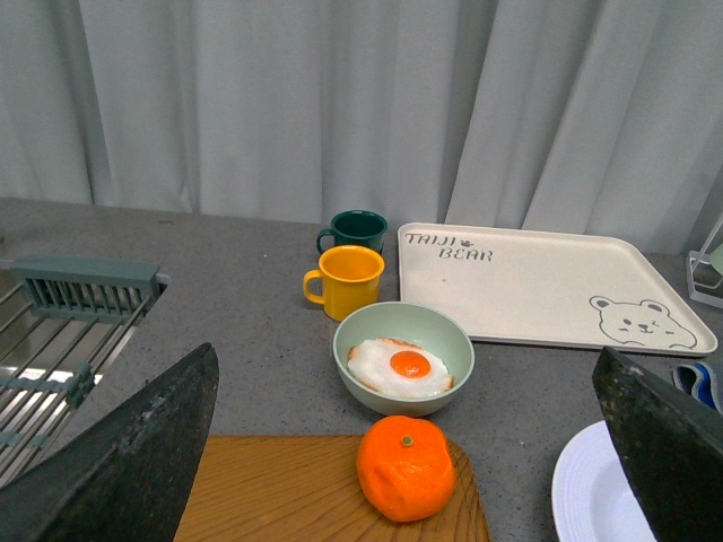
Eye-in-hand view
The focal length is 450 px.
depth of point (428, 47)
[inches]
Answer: 23.1
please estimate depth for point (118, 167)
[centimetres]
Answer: 71.2
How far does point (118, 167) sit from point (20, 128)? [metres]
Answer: 0.154
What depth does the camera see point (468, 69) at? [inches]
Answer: 24.1
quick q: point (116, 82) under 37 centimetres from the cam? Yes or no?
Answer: no
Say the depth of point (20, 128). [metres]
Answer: 0.693
